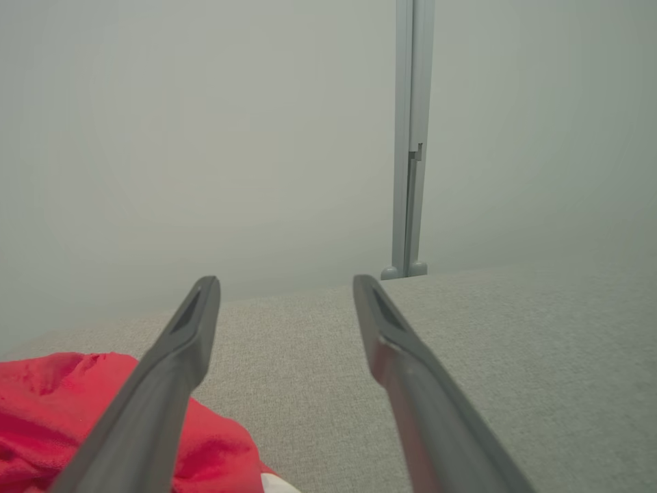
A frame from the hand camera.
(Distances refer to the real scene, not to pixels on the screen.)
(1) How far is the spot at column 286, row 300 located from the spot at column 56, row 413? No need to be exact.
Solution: 0.29 meters
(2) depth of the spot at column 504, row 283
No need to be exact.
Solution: 0.44 meters
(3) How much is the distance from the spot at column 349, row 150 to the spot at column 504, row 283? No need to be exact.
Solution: 0.36 meters
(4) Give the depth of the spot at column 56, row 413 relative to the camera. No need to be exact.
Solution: 0.16 meters
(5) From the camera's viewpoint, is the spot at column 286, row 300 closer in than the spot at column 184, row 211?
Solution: yes
